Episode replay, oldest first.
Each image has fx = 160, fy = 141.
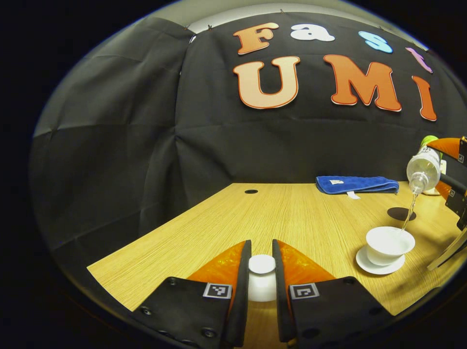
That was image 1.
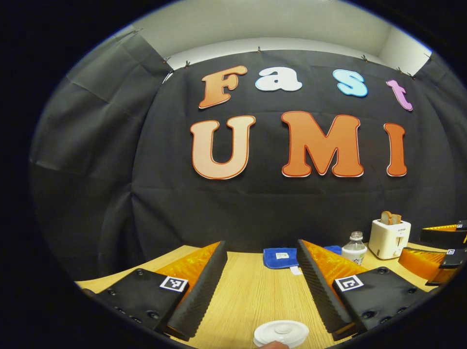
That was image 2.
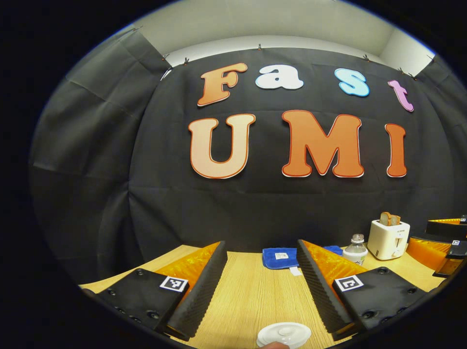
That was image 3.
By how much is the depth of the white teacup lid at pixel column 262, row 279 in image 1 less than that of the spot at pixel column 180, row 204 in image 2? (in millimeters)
620 mm.
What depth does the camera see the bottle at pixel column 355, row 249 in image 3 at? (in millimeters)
218 mm.
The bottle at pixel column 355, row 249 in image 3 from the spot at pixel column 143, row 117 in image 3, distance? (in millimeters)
1047 mm.
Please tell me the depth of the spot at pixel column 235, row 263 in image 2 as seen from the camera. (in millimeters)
551 mm.
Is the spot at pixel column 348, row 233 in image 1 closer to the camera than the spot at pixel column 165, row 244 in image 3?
Yes.
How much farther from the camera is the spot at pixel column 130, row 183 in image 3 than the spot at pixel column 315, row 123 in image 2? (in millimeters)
100 mm.
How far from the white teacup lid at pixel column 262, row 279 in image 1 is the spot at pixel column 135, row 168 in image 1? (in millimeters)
609 mm.
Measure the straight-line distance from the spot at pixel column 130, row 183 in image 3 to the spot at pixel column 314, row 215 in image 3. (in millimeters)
890 mm.
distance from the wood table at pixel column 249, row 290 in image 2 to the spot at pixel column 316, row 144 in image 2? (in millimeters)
670 mm.
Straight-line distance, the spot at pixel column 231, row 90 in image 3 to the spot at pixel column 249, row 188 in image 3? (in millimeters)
544 mm.
